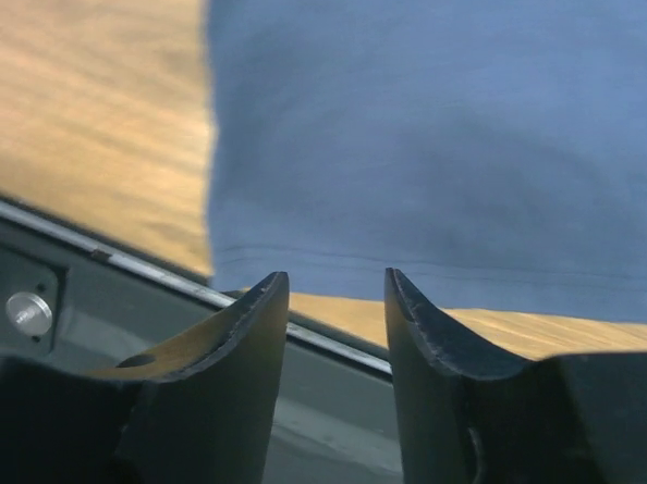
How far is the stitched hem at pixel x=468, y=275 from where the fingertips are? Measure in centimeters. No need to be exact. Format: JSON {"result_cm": 10}
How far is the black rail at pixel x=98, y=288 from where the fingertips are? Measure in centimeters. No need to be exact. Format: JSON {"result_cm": 20}
